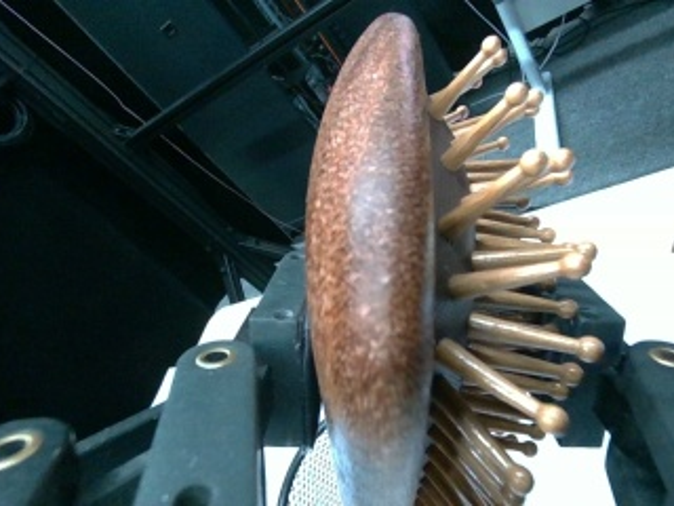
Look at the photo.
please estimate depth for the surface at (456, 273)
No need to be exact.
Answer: 7 cm
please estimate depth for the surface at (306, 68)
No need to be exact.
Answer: 176 cm
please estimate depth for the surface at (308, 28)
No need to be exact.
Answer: 94 cm
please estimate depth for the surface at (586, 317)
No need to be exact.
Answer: 8 cm
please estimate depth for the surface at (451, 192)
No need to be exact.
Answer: 8 cm
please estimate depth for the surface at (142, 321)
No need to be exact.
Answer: 143 cm
